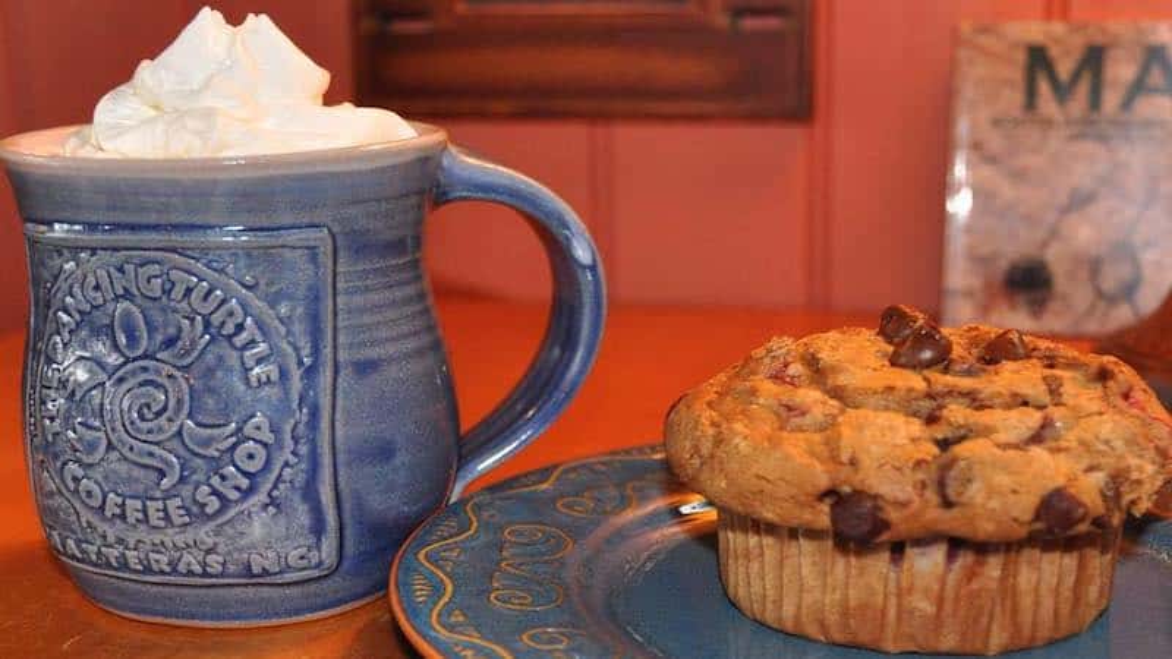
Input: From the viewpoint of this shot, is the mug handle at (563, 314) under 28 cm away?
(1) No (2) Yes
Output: 1
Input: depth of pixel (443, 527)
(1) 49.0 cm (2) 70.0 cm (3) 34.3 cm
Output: 1
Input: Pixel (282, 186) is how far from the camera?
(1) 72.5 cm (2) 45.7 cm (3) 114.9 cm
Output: 2
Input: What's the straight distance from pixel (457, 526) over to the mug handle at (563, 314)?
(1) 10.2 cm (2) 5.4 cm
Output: 2
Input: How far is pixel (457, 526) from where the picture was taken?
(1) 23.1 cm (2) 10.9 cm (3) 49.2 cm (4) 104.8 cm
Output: 3
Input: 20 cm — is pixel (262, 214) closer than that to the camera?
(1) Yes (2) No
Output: 2
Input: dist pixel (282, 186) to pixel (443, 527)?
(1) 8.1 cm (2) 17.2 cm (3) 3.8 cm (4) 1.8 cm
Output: 1
